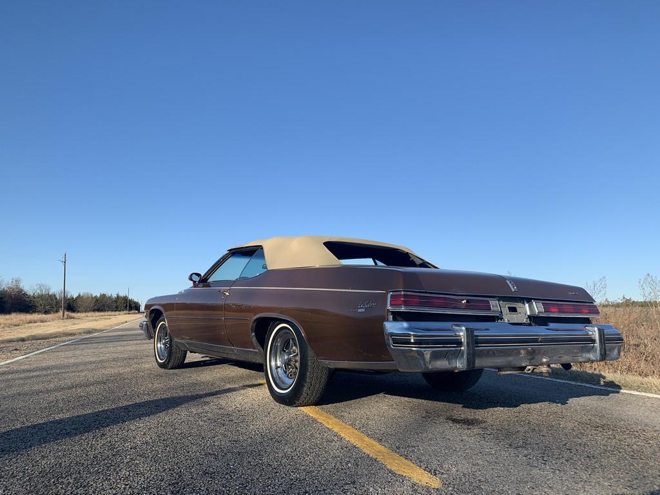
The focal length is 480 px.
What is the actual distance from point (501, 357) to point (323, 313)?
133 cm

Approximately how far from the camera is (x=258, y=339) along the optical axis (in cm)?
470

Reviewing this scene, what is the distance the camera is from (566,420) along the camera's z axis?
363 centimetres

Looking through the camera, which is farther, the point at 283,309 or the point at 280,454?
the point at 283,309

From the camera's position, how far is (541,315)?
3846 millimetres

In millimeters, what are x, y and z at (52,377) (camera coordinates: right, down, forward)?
(-3566, 1669, 6105)

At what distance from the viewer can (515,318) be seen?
3.73 metres

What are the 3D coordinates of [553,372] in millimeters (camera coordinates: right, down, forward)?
(2969, 1653, 6297)

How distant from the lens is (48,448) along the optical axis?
3.01 meters

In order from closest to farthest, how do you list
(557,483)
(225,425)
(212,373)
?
(557,483), (225,425), (212,373)

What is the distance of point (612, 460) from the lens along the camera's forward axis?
107 inches

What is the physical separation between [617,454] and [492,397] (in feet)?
5.67

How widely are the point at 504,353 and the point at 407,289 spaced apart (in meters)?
0.84

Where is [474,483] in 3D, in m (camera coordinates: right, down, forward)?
(0.72, 1.17, 2.36)

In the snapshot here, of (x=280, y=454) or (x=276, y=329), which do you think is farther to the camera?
(x=276, y=329)

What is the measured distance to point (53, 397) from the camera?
4688 millimetres

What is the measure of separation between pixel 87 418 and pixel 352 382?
2706mm

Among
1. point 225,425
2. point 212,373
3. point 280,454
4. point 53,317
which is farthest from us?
point 53,317

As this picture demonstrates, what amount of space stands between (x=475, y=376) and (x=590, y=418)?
1162 mm

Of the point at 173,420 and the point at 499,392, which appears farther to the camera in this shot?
the point at 499,392

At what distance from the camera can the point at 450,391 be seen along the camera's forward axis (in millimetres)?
4828

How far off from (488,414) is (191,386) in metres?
3.09

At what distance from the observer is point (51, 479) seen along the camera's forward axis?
2484mm
